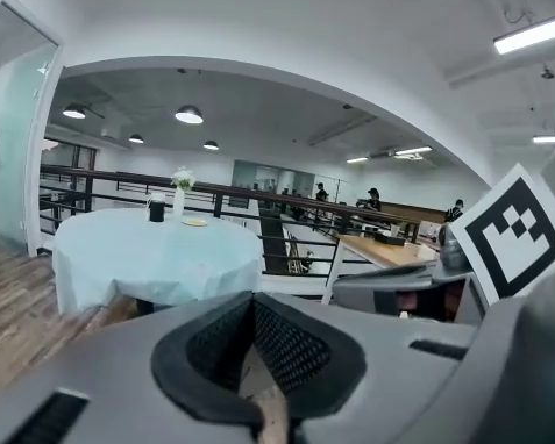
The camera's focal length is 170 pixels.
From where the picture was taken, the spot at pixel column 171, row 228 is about 792 millimeters away.
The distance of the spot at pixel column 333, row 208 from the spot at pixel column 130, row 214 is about 1756 millimeters.
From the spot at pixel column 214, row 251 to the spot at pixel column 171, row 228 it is 336 millimeters.
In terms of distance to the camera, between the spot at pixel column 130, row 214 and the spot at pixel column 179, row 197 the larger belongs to the spot at pixel column 179, row 197.
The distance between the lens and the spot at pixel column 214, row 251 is 646 millimeters.
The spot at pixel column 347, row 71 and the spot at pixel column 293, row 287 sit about 2382 millimeters from each other.
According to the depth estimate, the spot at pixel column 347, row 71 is 1470 millimeters from the camera.
